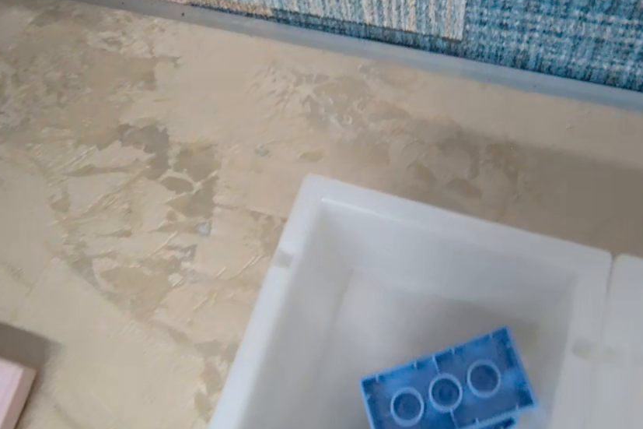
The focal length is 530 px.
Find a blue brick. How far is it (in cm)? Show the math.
Position in the image: (456, 389)
Opposite edges: (369, 423), (523, 367)
Apparent span = sqrt((523 - 369)**2 + (423 - 367)**2) = 164 px
Physical span ~ 6.4 cm
Distance = focal length * physical span / apparent span = 530 * 6.4 / 164 = 20.7 cm
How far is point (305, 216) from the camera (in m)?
0.204
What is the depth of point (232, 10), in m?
0.370
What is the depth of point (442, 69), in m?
0.333
